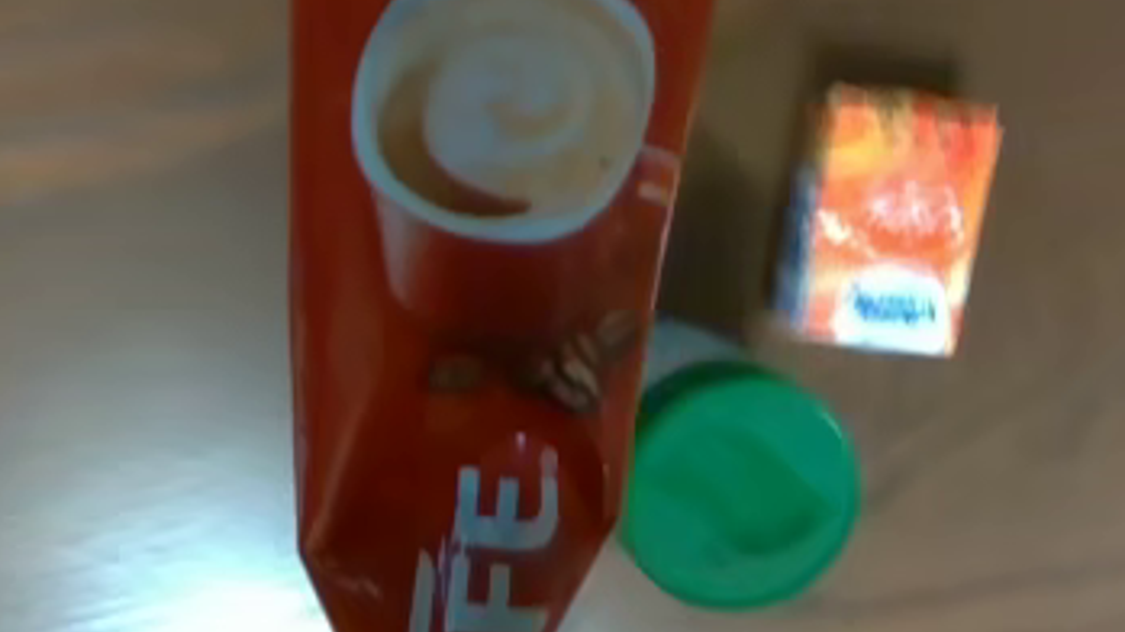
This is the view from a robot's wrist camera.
Q1. Which way should someone move the orange box @ x=897, y=166 so it appears centred left-to-right in the photo, with the camera unchanged?
Options: left | right
A1. left

Q2. Would the robot find the orange box @ x=897, y=166 too wide for its fingers, which open to 0.1 metres?
Options: No | Yes
A2. No

